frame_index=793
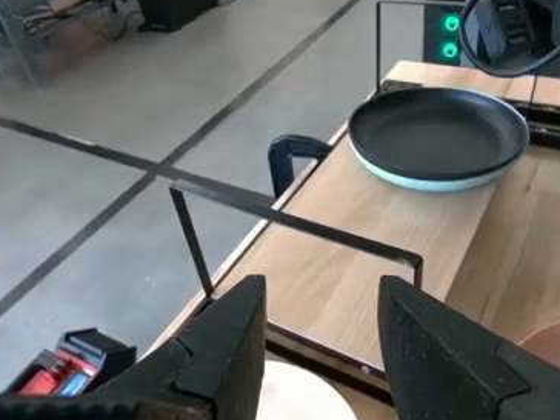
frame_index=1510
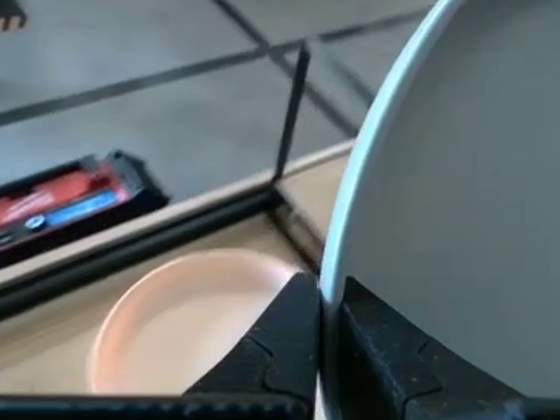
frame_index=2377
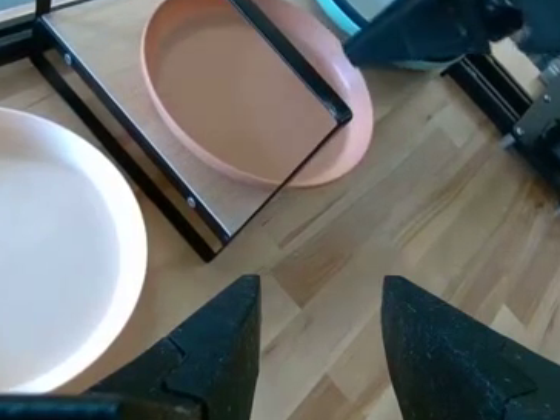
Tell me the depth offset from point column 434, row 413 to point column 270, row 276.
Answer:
Point column 270, row 276 is 0.30m farther back.
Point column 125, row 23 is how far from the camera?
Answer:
Roughly 0.37m.
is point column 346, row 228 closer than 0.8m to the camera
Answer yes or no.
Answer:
Yes
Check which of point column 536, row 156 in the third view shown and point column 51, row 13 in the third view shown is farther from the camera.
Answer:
I'd go with point column 536, row 156 in the third view shown.
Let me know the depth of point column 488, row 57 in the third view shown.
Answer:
Somewhere near 0.64m.
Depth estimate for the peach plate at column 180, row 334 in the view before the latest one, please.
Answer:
0.38m.
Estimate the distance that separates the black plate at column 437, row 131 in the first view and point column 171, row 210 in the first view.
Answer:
About 1.69m.
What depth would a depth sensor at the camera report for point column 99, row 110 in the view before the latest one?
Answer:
That's 1.88m.
